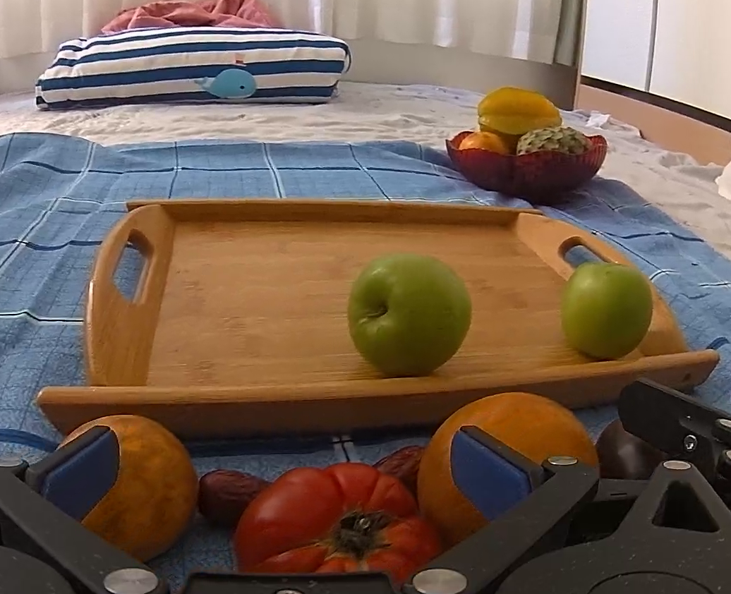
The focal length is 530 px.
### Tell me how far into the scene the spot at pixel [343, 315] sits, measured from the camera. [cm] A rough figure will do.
31

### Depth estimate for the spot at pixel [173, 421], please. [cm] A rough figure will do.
20

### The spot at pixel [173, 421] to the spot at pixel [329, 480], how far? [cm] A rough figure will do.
8

